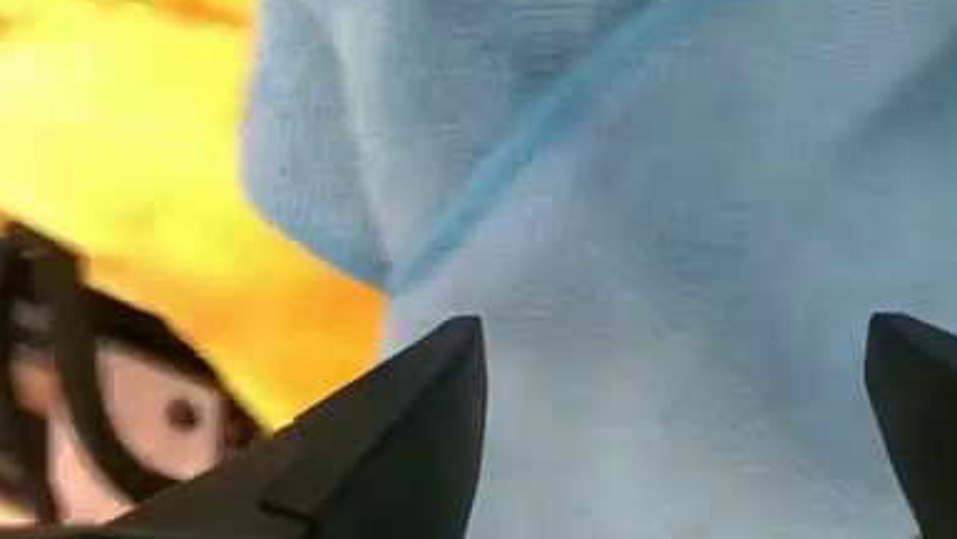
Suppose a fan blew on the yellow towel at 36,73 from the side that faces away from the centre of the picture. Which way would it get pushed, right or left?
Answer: right
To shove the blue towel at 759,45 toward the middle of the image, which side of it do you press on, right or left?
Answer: right
